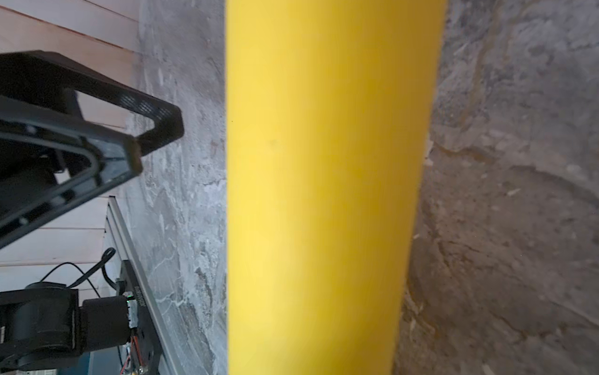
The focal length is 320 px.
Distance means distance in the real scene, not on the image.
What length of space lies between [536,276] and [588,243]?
1.6 centimetres

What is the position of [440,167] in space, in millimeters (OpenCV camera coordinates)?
(56, -7, 127)

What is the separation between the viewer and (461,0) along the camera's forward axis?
12.7cm

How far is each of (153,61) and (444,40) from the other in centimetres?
42.3

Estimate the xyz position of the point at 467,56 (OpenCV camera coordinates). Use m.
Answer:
(0.063, -0.046, 0.123)

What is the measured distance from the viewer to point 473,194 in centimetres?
11.7

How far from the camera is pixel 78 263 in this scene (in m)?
0.680

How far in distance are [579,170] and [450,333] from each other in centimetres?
6.7

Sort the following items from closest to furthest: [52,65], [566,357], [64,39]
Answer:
[566,357]
[52,65]
[64,39]

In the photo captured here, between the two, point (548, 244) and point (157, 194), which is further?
point (157, 194)

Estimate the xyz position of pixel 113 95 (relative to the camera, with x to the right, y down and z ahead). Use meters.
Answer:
(-0.094, -0.042, 0.162)

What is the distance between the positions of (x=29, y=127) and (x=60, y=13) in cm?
54.9

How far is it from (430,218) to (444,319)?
0.122ft

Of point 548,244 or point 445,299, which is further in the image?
point 445,299

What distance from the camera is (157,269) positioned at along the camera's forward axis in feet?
1.279

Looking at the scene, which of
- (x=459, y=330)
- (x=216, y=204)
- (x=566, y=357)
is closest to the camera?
(x=566, y=357)

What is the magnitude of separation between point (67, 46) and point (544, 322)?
0.680m

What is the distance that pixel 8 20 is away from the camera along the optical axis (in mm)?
487

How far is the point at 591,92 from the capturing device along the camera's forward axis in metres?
0.095

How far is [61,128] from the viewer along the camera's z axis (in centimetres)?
10.7

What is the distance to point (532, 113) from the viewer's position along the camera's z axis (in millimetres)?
105

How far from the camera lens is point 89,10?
0.533 meters

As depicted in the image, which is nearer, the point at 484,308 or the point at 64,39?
the point at 484,308
